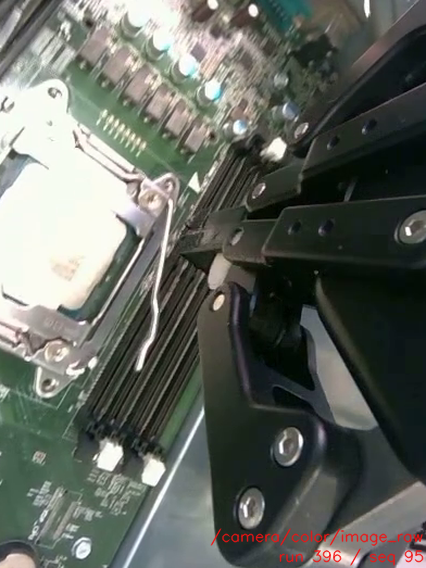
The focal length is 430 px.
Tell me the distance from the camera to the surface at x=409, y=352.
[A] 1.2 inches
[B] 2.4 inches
B

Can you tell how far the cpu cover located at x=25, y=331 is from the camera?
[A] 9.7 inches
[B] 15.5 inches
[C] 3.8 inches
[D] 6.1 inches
D

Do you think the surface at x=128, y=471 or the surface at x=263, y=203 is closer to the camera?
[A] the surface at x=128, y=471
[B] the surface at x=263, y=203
B

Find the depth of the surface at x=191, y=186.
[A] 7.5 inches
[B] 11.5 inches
A

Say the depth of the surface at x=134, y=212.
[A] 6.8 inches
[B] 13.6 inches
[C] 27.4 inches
A

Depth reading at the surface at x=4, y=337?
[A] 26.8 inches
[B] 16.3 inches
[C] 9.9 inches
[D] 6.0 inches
D

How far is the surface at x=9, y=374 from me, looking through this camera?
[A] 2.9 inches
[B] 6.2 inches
B

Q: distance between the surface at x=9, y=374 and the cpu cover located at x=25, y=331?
0.7 inches

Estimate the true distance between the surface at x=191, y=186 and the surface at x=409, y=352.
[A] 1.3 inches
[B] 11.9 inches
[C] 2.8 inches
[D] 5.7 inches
D

